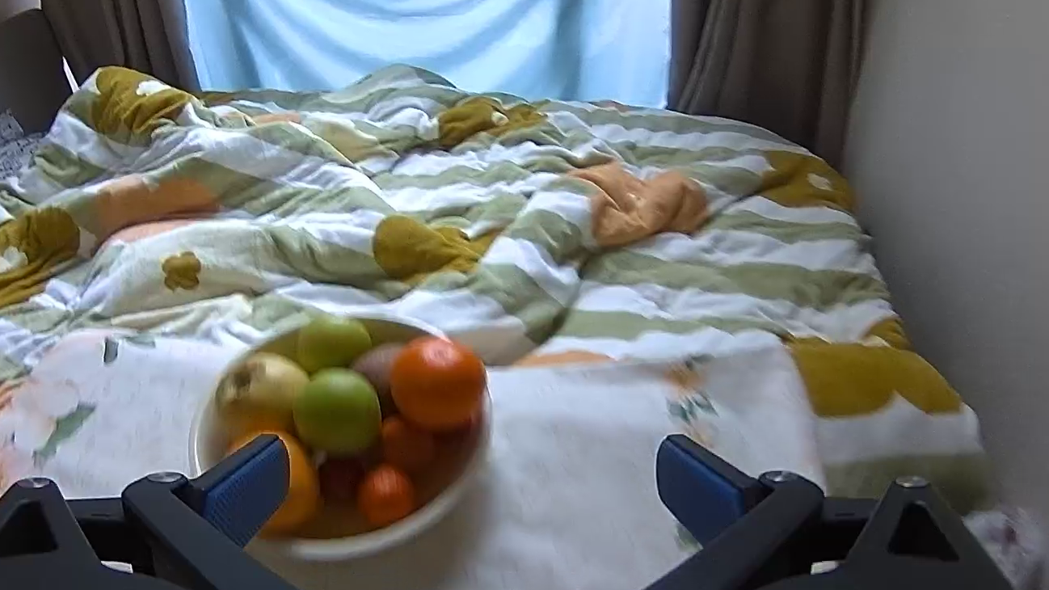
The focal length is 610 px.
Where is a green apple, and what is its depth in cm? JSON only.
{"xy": [336, 409], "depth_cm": 33.4}
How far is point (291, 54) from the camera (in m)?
1.537
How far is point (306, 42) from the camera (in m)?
1.509
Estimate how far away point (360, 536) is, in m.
0.331
